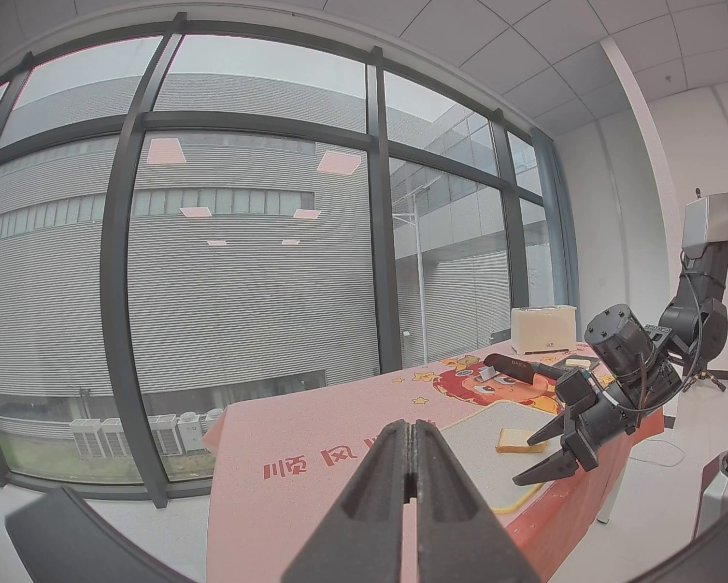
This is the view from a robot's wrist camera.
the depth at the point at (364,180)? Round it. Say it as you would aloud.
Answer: One hundred fifty-eight centimetres
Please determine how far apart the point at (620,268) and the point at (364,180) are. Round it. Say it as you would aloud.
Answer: Two hundred sixty-four centimetres
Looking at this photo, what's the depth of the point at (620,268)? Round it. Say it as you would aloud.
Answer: One hundred seventy-eight centimetres
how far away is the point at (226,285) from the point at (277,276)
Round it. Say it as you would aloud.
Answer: Twenty-six centimetres
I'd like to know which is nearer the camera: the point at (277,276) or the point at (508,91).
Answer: The point at (277,276)
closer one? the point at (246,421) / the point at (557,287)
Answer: The point at (246,421)
